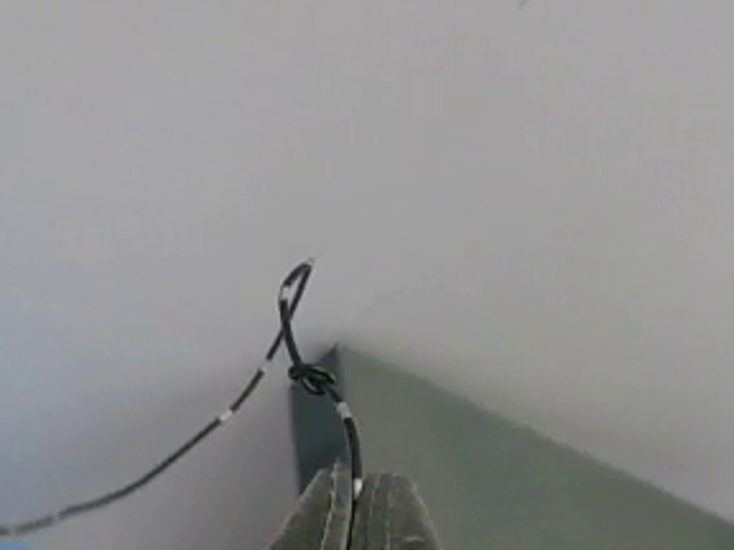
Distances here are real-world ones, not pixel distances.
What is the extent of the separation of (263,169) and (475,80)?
9.6 centimetres

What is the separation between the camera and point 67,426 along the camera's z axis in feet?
1.795

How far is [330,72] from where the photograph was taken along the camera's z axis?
39.9 centimetres

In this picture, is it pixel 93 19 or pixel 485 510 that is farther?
pixel 485 510

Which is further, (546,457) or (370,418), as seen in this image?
(546,457)

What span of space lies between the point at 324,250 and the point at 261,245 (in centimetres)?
3.1

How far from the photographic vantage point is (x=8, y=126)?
389mm

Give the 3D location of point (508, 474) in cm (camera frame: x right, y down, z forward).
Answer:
(8.2, 11.6, 56.6)

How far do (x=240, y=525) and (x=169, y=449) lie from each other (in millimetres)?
117

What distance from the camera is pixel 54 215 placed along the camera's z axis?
1.406ft

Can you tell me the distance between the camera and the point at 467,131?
1.428 feet

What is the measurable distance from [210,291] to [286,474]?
192 millimetres

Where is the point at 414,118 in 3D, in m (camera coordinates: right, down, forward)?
(0.020, -0.064, 0.424)

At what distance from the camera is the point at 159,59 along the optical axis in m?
0.379

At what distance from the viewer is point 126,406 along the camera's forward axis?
1.781 ft

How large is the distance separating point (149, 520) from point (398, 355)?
21.6cm

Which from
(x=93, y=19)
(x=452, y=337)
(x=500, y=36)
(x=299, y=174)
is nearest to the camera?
(x=93, y=19)

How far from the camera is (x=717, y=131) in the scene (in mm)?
463

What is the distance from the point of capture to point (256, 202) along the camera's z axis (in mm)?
445

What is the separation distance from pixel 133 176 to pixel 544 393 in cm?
30.7

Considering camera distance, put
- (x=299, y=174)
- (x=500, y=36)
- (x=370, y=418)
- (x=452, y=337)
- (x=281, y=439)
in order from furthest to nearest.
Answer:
(x=281, y=439), (x=452, y=337), (x=370, y=418), (x=299, y=174), (x=500, y=36)

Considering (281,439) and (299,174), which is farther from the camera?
(281,439)

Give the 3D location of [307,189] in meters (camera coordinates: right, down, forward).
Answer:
(-0.026, -0.037, 0.445)
